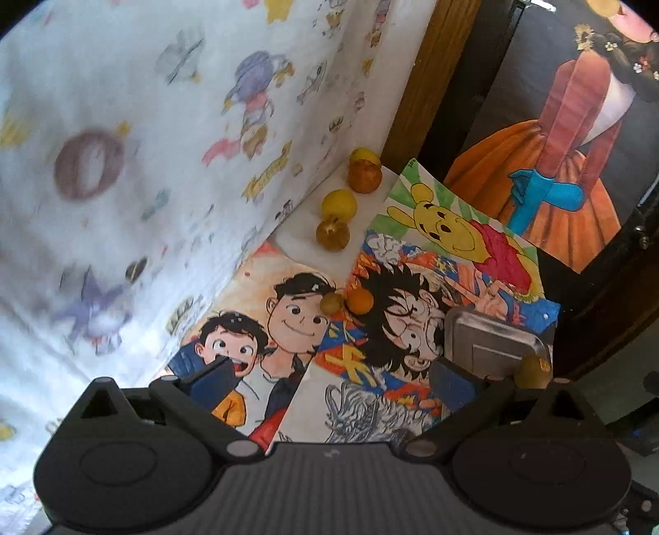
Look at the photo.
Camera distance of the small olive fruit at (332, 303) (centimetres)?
35.8 cm
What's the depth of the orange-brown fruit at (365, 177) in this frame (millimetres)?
530 mm
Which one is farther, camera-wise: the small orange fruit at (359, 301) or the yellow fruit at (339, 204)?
the yellow fruit
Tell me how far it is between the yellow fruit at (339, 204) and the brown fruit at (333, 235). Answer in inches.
2.4 in
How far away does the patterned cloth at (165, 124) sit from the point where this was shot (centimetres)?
12.0 cm
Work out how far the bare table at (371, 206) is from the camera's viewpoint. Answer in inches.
21.3 in
